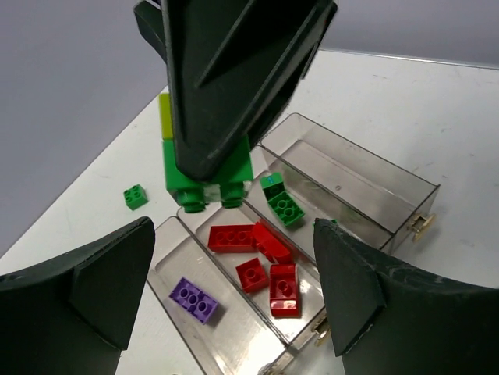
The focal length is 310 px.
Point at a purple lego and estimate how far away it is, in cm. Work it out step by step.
Location: (195, 301)
Opposite edges: (186, 310), (201, 290)
Size in the image = √((201 − 186)² + (310 − 290)²) = 25 px
Physical size ≈ 3.0 cm
Depth = focal length × physical size / size in the image = 310 × 3.0 / 25 = 37.2 cm
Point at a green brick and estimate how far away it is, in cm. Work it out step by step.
Location: (136, 198)
Opposite edges: (126, 202), (145, 191)
Size in the image = √((145 − 126)² + (202 − 191)²) = 22 px
Physical size ≈ 3.5 cm
Depth = focal length × physical size / size in the image = 310 × 3.5 / 22 = 49.3 cm
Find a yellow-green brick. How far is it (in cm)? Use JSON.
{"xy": [165, 111], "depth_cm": 11.3}
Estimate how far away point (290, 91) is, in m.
0.17
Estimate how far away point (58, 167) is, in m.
0.58
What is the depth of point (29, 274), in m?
0.08
